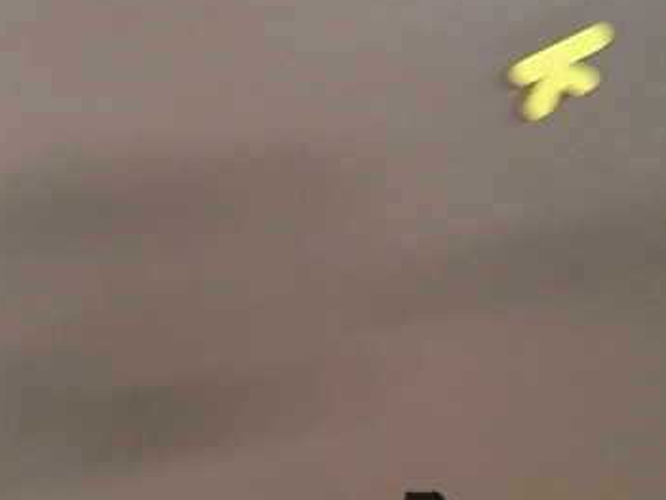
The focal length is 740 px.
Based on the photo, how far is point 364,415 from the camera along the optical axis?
0.311 meters

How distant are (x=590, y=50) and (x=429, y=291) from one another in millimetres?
105

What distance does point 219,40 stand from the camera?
0.267 m

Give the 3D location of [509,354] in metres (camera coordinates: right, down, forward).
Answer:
(0.069, 0.042, 0.307)

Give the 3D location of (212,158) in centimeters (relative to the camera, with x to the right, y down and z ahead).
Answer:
(-4.7, -3.5, 27.9)

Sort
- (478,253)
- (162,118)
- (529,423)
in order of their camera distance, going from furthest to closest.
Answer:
(529,423), (478,253), (162,118)

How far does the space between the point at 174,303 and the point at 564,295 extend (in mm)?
154

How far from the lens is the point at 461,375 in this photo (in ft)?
1.012

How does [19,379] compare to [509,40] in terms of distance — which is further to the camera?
[19,379]

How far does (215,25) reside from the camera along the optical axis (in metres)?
0.266

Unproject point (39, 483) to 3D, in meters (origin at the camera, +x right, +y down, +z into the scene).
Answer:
(-0.130, 0.104, 0.312)

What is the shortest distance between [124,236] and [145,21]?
0.083 m

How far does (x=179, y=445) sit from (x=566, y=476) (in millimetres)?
163

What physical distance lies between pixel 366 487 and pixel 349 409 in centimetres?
3.8

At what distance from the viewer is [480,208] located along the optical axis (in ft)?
0.952

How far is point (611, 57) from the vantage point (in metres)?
0.279

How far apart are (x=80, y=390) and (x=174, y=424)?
42 millimetres

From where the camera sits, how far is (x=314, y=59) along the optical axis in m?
0.271

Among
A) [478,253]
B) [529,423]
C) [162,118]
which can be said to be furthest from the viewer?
[529,423]

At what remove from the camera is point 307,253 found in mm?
291

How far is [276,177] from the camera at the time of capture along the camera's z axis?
0.282 metres

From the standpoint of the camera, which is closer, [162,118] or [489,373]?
[162,118]

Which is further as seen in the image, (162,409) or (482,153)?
(162,409)
